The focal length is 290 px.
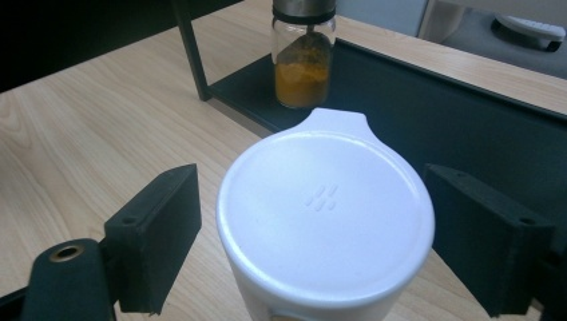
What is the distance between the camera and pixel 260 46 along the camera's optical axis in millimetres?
460

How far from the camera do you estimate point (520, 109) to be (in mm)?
346

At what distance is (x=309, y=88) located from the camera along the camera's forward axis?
295 mm

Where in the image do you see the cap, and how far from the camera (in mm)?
(325,213), 79 mm

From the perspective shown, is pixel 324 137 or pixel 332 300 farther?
pixel 324 137

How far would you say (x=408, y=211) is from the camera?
0.079 metres

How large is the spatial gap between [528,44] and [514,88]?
192.1cm

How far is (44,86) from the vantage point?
0.391 metres

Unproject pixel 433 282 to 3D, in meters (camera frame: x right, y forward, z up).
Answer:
(0.111, 0.213, -0.090)

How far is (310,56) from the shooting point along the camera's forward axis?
270 millimetres

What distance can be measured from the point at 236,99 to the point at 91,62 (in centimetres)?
26.1

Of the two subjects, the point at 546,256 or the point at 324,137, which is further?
the point at 324,137

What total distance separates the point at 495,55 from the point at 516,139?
1.798 meters

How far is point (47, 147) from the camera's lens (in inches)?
12.19

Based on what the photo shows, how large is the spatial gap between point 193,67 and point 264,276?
305 mm

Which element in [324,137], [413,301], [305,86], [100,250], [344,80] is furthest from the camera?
[344,80]

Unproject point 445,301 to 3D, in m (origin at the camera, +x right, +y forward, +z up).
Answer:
(0.116, 0.205, -0.100)

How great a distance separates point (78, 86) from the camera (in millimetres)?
389
